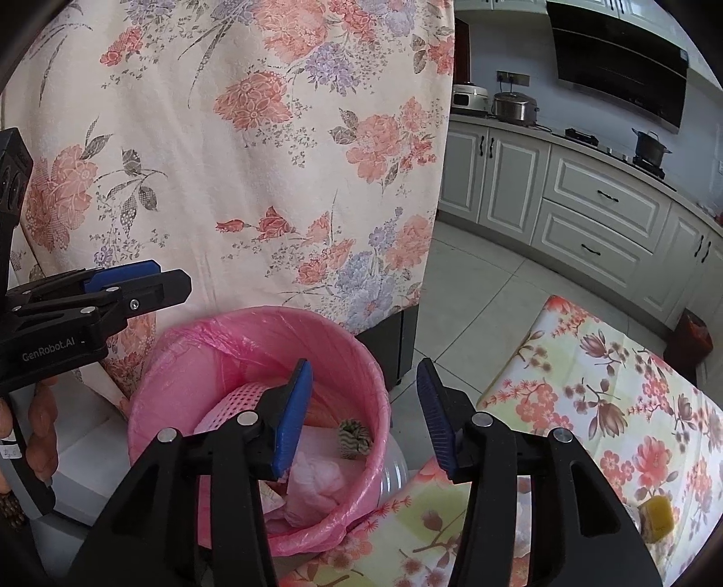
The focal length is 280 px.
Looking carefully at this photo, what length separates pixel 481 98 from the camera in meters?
1.369

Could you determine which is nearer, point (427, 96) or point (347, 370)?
point (347, 370)

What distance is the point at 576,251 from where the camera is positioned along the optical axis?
1.218 m

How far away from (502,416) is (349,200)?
1.147 ft

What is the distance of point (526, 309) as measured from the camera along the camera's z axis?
1.208 meters

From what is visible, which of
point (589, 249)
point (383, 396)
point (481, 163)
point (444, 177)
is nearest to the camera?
point (383, 396)

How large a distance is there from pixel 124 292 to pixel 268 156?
0.235 meters

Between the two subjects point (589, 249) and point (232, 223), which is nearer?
point (232, 223)

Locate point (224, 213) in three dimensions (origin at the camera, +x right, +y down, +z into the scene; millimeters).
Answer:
(-162, -99, 285)

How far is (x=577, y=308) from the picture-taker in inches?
13.68

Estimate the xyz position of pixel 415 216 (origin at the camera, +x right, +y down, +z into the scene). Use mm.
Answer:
(104, -161, 527)

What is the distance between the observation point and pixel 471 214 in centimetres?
168.3

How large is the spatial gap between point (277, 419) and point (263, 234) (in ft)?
0.965

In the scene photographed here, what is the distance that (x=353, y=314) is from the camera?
515 mm

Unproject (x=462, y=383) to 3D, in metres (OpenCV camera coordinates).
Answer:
(0.365, 0.311, 0.949)

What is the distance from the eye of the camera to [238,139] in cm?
24.7

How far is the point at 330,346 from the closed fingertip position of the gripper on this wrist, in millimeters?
144

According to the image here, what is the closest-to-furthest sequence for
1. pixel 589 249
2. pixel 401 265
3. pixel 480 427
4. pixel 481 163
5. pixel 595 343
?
pixel 480 427
pixel 595 343
pixel 401 265
pixel 589 249
pixel 481 163

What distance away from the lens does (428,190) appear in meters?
0.507

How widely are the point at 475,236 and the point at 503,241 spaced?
20.8cm

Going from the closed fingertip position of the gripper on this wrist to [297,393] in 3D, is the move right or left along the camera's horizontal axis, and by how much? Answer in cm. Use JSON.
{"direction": "left", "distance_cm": 2.6}

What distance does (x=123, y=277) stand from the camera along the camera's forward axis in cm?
13.6

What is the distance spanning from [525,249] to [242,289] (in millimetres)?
1662

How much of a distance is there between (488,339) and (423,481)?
100.5 cm

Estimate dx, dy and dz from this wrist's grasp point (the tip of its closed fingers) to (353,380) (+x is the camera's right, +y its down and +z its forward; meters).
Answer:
(-0.011, 0.045, 0.140)

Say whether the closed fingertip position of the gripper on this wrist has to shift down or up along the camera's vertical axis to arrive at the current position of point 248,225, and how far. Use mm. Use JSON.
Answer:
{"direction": "up", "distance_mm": 125}

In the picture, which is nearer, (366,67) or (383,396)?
(383,396)
